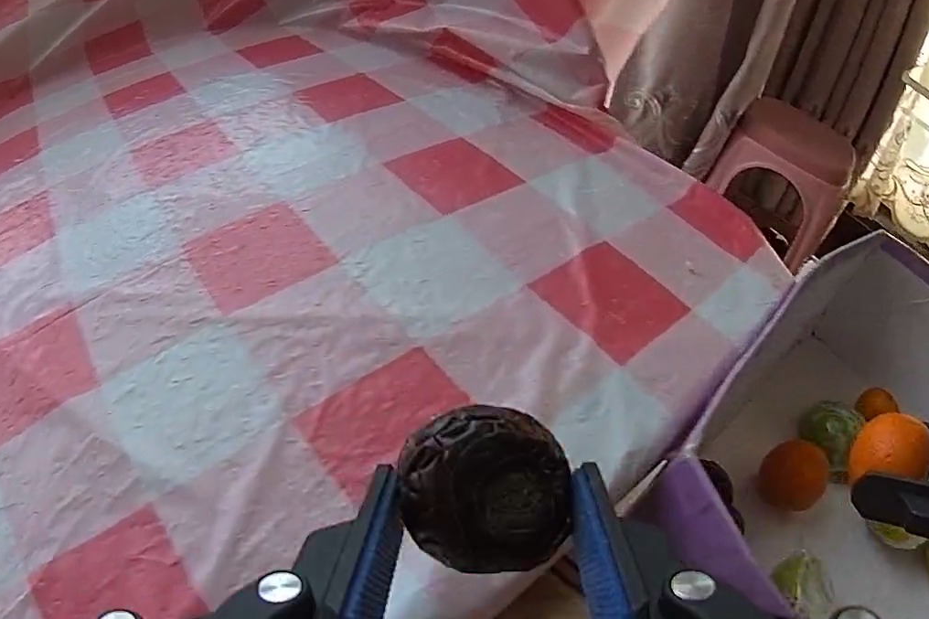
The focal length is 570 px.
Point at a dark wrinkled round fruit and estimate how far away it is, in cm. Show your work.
Location: (485, 489)
Edges: (399, 495), (570, 483)
Apparent size = √((570 − 399)² + (495 − 483)²) = 171 px
Physical size ≈ 3.6 cm
Distance = focal length × physical size ÷ apparent size = 570 × 3.6 ÷ 171 = 12.0 cm
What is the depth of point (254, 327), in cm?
20.7
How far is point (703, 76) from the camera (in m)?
0.973
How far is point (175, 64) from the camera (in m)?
0.358
